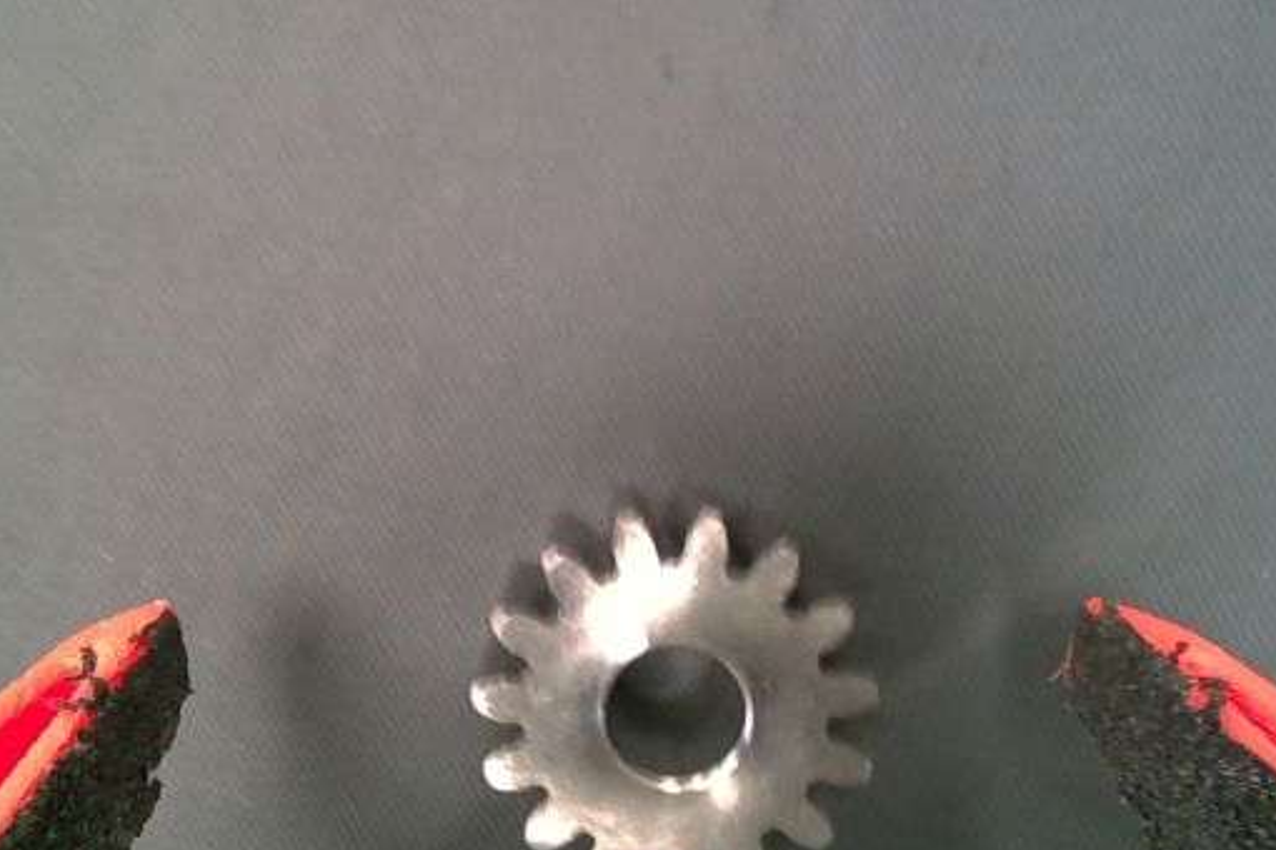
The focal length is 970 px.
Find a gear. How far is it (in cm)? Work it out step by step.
Position in the image: (634, 811)
Edge pixels: (543, 571), (805, 846)
Span in pixels = sqrt((805 - 543)^2 + (846 - 571)^2) = 380 px
Actual span ≈ 4.1 cm
Depth = focal length * actual span / span in pixels = 970 * 4.1 / 380 = 10.5 cm
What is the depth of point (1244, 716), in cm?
7.5
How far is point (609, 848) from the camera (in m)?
0.10
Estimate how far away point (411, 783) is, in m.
0.12
